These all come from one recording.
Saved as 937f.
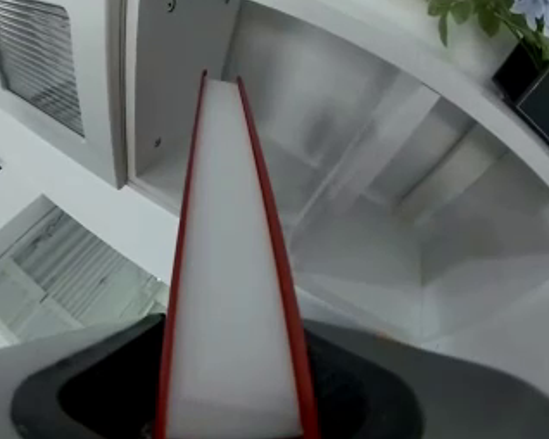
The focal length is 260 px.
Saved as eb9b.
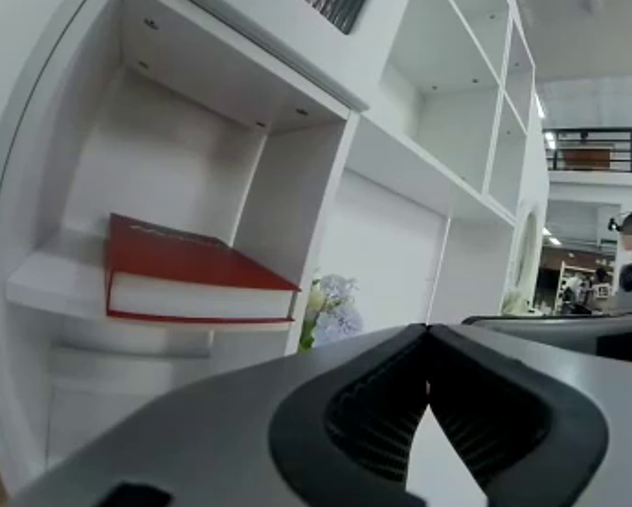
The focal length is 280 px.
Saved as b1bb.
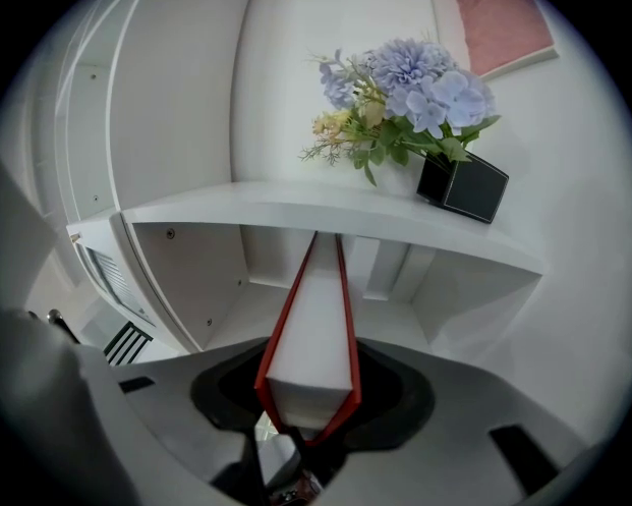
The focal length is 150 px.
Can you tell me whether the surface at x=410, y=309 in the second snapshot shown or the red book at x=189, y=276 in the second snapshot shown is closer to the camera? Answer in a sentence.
The red book at x=189, y=276 in the second snapshot shown is nearer.
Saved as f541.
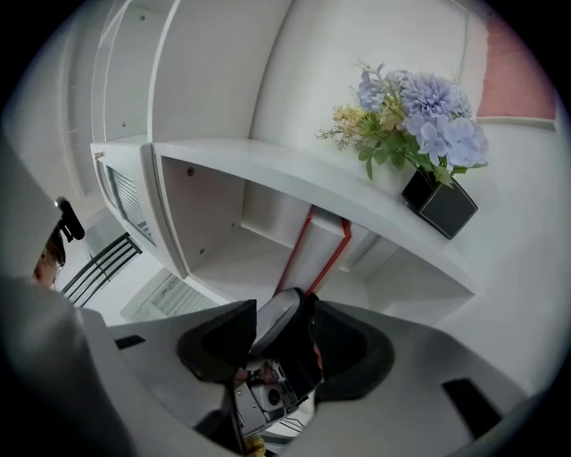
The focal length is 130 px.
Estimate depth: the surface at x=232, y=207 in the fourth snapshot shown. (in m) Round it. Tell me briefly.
That's 0.31m.
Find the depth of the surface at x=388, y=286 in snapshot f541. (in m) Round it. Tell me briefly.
I'd say 0.31m.
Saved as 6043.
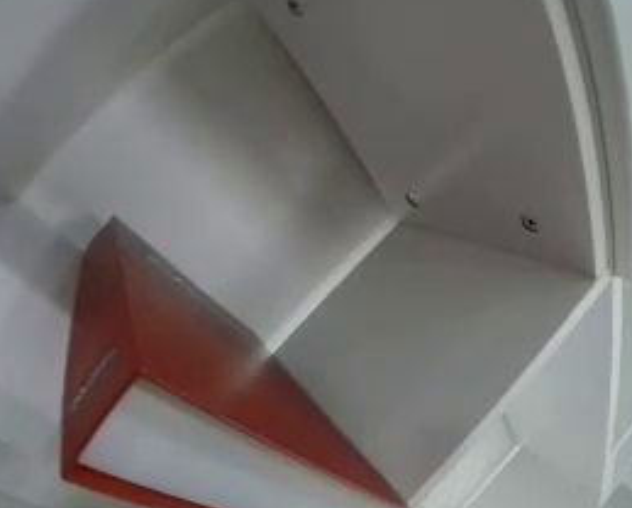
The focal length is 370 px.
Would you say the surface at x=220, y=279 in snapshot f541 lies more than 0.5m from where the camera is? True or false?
False.
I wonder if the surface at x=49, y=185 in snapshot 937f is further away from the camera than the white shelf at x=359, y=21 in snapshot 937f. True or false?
True.
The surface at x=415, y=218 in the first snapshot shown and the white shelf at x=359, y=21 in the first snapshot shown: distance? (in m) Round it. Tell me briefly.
Close to 0.44m.
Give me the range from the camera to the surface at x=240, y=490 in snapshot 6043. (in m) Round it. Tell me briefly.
0.10m.
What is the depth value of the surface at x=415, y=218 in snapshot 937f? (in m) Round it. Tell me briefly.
Its depth is about 0.50m.
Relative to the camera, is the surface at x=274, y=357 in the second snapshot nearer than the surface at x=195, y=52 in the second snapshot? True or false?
False.
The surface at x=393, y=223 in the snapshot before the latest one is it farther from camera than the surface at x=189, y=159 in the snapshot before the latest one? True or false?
False.
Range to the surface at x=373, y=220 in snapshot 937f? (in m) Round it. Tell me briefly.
Approximately 0.46m.
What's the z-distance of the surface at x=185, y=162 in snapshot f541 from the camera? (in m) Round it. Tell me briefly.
It's roughly 0.15m from the lens.
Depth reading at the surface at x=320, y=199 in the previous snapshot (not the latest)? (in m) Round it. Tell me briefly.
It's roughly 0.09m from the lens.
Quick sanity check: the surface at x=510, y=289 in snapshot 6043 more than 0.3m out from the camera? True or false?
False.
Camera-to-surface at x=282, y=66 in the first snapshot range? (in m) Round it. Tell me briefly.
It's about 0.38m away.
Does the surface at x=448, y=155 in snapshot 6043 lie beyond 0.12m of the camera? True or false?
True.
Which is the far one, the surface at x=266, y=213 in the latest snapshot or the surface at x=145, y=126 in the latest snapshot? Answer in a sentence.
My answer is the surface at x=266, y=213 in the latest snapshot.
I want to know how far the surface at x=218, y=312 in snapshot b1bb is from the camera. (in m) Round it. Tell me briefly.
0.28m, roughly.
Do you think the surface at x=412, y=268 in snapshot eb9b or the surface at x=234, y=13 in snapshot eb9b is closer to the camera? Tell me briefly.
Going with the surface at x=234, y=13 in snapshot eb9b.
